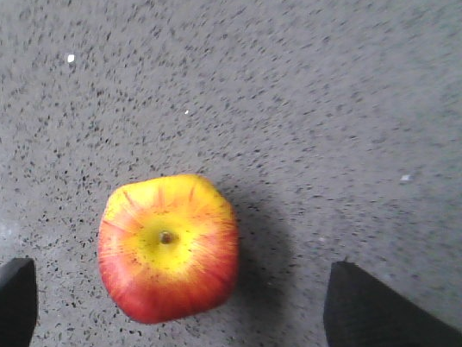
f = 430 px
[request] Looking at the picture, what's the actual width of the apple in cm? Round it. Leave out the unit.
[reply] 6
